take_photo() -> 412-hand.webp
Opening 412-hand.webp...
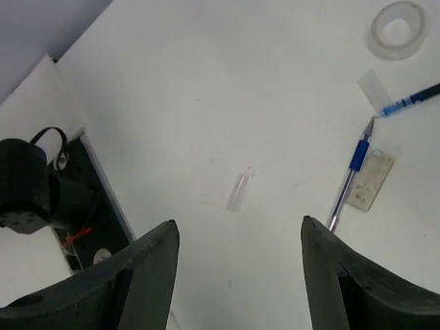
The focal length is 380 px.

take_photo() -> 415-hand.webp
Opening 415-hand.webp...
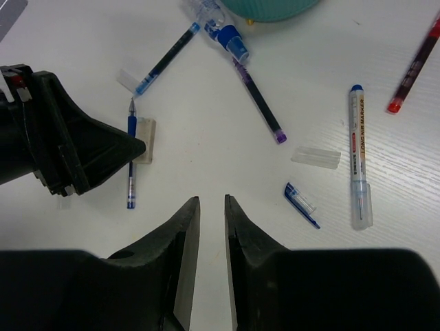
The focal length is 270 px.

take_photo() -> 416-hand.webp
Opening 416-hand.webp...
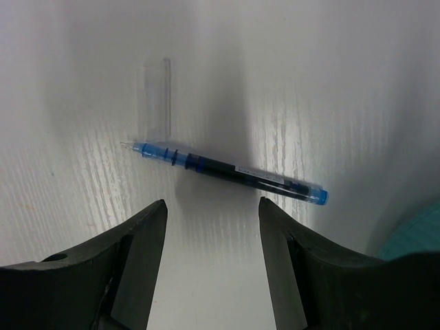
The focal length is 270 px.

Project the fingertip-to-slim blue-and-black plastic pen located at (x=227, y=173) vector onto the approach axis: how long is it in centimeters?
1.6 centimetres
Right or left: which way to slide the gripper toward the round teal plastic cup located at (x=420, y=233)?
Right
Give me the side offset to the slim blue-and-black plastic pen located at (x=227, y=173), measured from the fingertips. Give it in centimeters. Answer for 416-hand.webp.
Right by 0.9 centimetres
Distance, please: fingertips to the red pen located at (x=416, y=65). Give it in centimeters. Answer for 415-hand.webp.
23.5 centimetres
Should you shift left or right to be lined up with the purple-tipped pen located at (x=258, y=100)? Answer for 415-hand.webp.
Right
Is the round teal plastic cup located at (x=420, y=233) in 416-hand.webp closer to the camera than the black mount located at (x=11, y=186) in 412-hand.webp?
Yes
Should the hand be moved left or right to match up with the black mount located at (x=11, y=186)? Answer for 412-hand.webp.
Left
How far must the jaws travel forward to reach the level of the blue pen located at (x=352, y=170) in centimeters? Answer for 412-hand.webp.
15.2 centimetres
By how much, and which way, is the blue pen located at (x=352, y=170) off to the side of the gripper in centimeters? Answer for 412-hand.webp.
Right by 9.9 centimetres
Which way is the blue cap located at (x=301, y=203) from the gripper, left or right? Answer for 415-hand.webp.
Right
